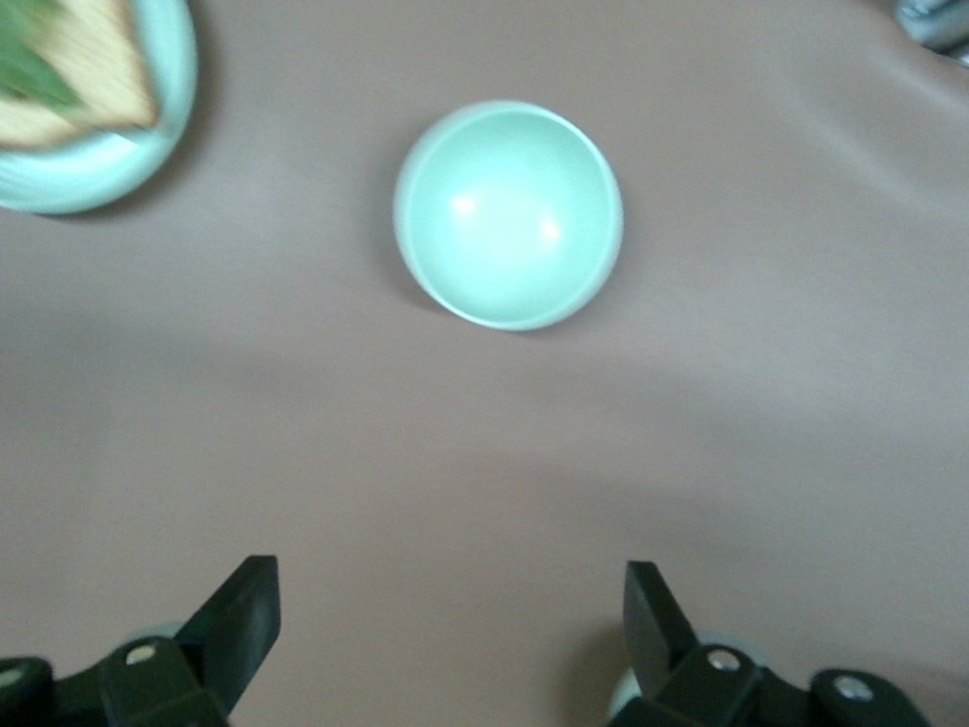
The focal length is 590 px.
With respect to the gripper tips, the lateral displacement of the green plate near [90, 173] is twenty-six centimetres left.
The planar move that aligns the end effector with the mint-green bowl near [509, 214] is two centimetres right and fifteen centimetres up.
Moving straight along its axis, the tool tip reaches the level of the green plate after twenty-four centimetres.
